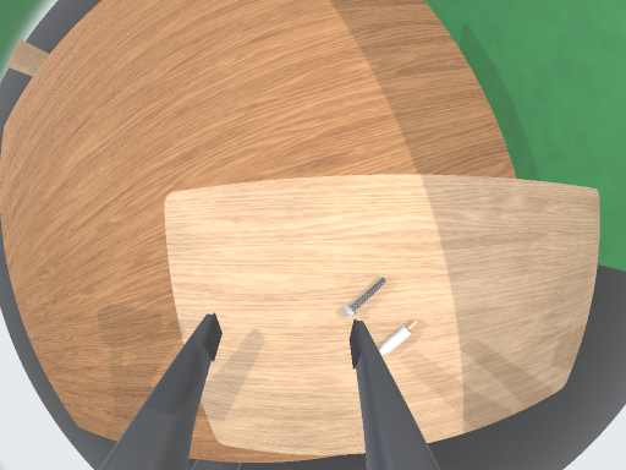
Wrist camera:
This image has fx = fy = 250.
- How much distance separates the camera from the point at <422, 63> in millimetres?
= 169
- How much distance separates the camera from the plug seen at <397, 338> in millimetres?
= 178
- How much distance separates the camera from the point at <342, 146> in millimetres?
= 180
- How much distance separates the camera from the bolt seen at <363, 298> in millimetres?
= 180
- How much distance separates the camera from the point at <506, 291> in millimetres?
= 178
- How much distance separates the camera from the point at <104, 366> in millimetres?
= 219
